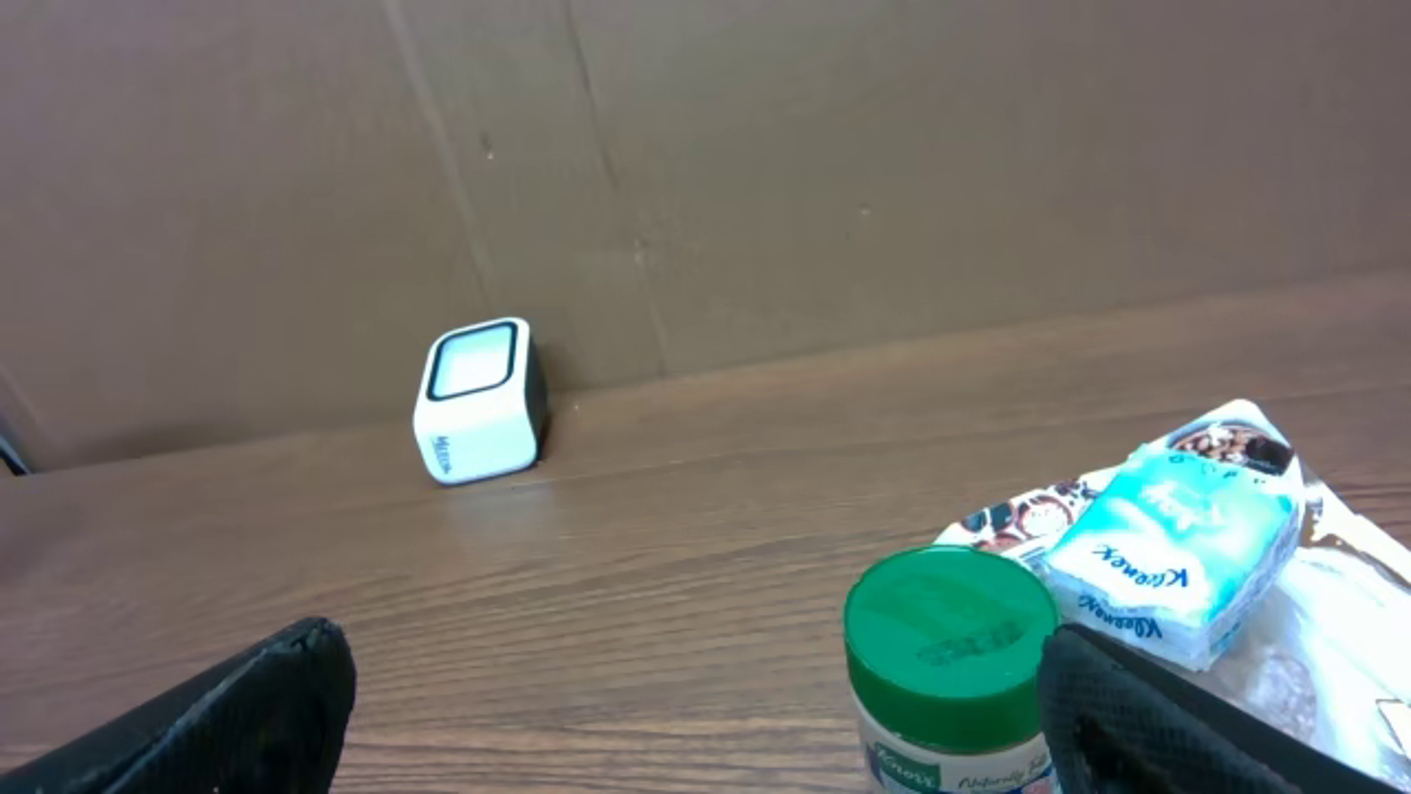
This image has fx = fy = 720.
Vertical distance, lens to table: 25.2 centimetres
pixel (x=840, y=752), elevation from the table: 0.0 centimetres
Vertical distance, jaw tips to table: 18.2 centimetres
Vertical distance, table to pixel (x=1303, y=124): 11.5 centimetres
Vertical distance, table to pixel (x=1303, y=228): 4.1 centimetres
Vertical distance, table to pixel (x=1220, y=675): 4.8 centimetres
